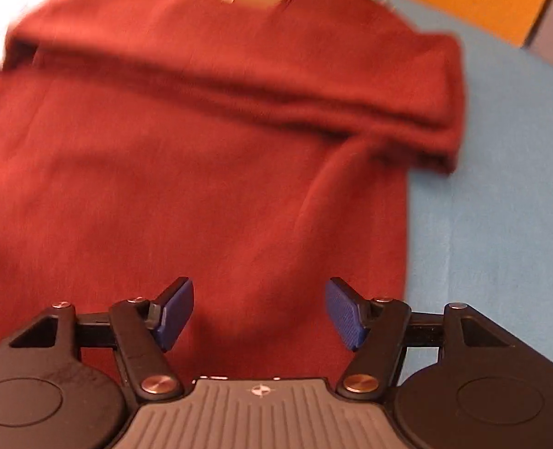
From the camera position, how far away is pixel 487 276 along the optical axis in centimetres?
21.3

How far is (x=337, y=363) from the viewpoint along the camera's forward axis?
174mm

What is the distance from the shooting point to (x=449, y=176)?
240mm

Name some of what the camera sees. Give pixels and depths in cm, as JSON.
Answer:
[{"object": "sweater", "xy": [169, 159], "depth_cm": 21.6}]

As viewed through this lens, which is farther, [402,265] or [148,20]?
[148,20]

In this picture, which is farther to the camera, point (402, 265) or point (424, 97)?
point (424, 97)

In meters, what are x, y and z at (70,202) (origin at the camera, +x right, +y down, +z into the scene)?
(-0.134, -0.012, 0.195)

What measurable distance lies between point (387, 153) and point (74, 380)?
0.232 meters

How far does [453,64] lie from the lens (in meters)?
0.267

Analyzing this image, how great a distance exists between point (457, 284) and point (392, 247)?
0.185 feet

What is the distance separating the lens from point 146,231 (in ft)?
0.640

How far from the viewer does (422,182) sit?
0.235 m

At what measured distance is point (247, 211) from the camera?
0.207m

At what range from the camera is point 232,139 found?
0.743 ft

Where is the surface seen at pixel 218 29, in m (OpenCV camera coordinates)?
(-0.048, -0.163, 0.251)

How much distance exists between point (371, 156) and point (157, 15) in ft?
0.728

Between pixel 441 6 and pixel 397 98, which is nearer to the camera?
pixel 397 98

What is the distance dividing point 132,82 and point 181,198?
118mm
